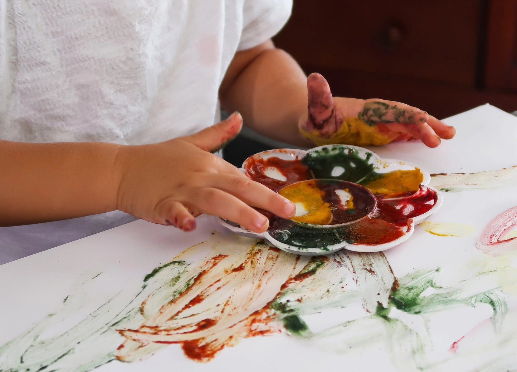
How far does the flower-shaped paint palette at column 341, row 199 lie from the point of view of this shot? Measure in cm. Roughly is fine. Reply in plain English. The flower-shaped paint palette at column 341, row 199 sits about 53 centimetres away.
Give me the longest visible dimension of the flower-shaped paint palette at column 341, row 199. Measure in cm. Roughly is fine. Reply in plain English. Around 16 centimetres, longest side.
